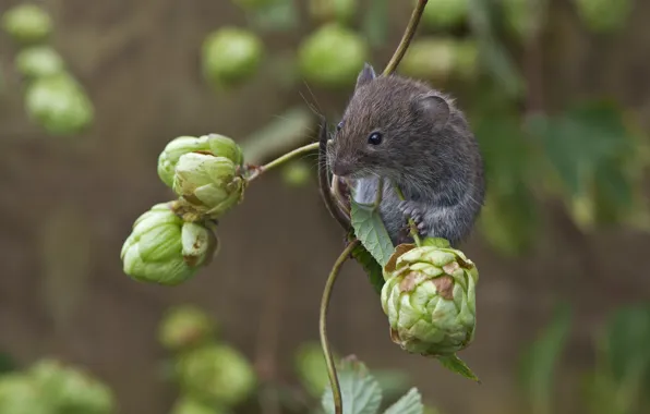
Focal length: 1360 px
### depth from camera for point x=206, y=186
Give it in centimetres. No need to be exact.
32 centimetres

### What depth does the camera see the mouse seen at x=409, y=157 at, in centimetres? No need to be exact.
35 centimetres

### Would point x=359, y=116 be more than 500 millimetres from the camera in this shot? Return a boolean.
False

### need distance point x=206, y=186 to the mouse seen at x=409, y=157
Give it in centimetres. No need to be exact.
6 centimetres

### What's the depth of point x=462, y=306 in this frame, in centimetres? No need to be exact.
29 centimetres

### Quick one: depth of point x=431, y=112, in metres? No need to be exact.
0.35 metres

